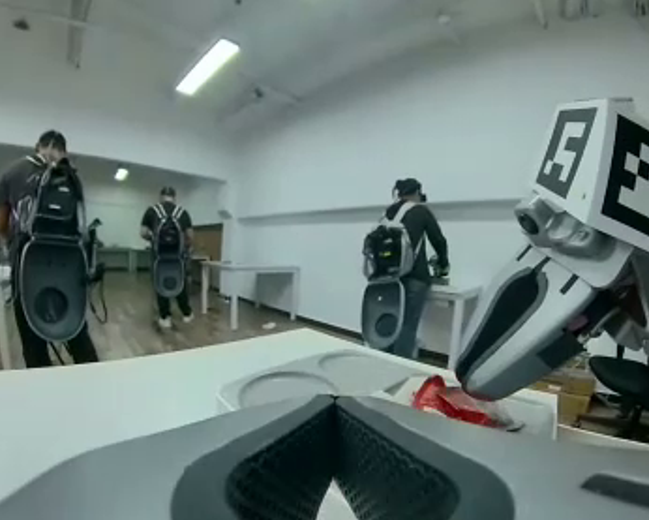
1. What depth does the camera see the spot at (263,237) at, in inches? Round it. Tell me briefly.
The depth of the spot at (263,237) is 170 inches.
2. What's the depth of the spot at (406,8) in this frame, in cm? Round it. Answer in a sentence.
The distance between the lens and the spot at (406,8) is 207 centimeters.
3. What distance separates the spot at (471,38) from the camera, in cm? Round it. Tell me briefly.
The spot at (471,38) sits 205 centimeters from the camera.
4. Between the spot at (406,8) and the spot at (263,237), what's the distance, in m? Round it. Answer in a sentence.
The vector from the spot at (406,8) to the spot at (263,237) has a length of 3.46 meters.
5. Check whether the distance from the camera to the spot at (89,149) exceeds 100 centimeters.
yes
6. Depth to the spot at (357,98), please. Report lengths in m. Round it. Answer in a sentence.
The spot at (357,98) appears at a camera distance of 2.97 meters.
